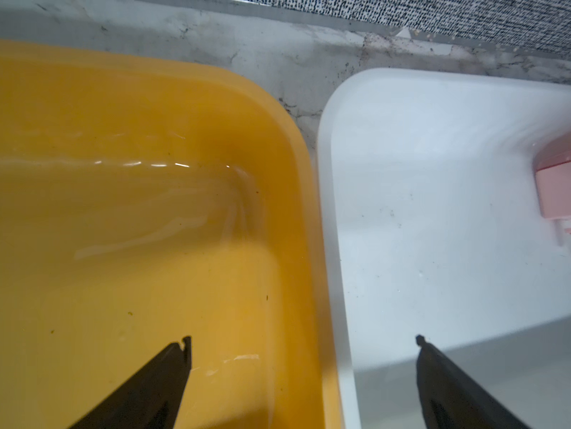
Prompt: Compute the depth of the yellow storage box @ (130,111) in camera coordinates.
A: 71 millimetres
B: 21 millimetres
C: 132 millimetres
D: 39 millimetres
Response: C

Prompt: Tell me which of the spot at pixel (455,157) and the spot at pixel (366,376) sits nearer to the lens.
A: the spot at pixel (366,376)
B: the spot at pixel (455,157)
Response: A

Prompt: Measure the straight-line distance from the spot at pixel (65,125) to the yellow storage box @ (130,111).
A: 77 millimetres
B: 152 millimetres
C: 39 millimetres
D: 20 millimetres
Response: C

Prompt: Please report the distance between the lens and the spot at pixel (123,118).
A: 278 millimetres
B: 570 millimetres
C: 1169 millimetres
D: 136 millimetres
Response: D

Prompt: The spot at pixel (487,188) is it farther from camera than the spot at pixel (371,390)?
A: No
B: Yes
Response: B

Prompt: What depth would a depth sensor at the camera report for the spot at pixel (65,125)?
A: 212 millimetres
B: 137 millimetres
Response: B

